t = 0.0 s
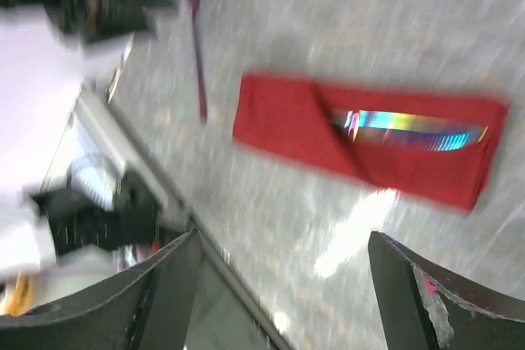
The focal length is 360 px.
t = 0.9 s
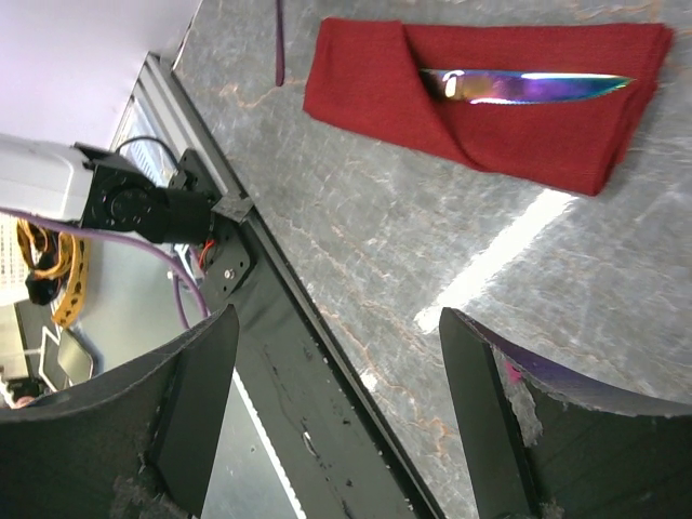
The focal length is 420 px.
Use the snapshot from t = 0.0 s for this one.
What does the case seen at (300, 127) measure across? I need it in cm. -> My estimate is 8.2 cm.
